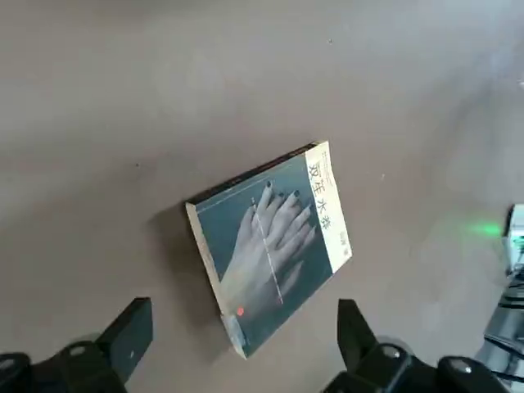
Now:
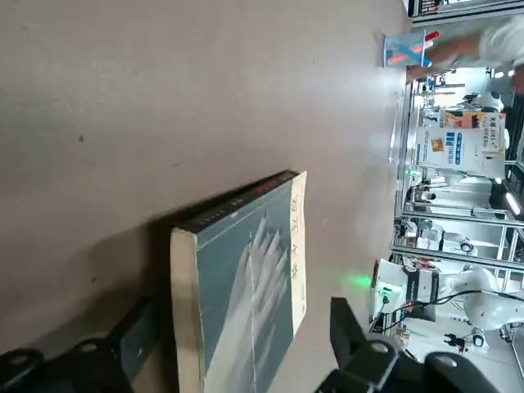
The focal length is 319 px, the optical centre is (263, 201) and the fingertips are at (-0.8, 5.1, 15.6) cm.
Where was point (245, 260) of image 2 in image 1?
[251, 216]
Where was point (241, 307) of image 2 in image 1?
[251, 246]
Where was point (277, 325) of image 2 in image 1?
[305, 261]
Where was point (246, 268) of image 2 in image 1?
[253, 221]
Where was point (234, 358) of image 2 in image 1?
[250, 277]
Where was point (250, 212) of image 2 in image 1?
[249, 185]
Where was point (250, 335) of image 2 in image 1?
[268, 264]
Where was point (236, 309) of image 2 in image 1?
[245, 247]
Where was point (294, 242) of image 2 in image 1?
[320, 200]
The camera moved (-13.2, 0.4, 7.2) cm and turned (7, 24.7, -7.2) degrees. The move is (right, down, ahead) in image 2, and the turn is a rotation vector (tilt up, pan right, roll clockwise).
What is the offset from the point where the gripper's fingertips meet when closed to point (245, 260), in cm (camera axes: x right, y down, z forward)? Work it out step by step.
In image 1: (251, 216)
Lens distortion: small
Corrected for the turn = (251, 216) rotated by (-7, -24.7, 7.2) degrees = (96, 249)
Parallax in x = 96 - 245 = -149 px
Pixels from centre = 96 - 263 = -167 px
Depth = (focal length × move right - pixels from centre × move ahead) / parallax = (319 × (-13.2) - (-167) × 7.2) / (-149) = (-4210.8 - (-1202.4)) / (-149) = -3008.4 / (-149) = 20.2 cm
Right of the camera = (x - centre x) × depth / focal length = (245 - 263) × 20.2 / 319 = -1.1 cm
Down from the camera = (y - centre y) × depth / focal length = (260 - 201) × 20.2 / 319 = 3.7 cm
Offset = (right, down, depth) - fingertips = (-1.1, 3.7, 20.2) - (-0.8, 5.1, 15.6) = (-0.3, -1.4, 4.6) cm
If I closed now, would that point be between the fingertips? no
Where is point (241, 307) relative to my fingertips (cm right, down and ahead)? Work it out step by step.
In image 1: (251, 246)
Lens distortion: small
Corrected for the turn = (251, 246) rotated by (-7, -24.7, 7.2) degrees = (90, 284)
Parallax in x = 90 - 241 = -151 px
Pixels from centre = 90 - 263 = -173 px
Depth = (focal length × move right - pixels from centre × move ahead) / parallax = (319 × (-13.2) - (-173) × 7.2) / (-151) = (-4210.8 - (-1245.6)) / (-151) = -2965.2 / (-151) = 19.6 cm
Right of the camera = (x - centre x) × depth / focal length = (241 - 263) × 19.6 / 319 = -1.4 cm
Down from the camera = (y - centre y) × depth / focal length = (307 - 201) × 19.6 / 319 = 6.5 cm
Offset = (right, down, depth) - fingertips = (-1.4, 6.5, 19.6) - (-0.8, 5.1, 15.6) = (-0.6, 1.4, 4.0) cm
If I closed now, would that point be between the fingertips? no
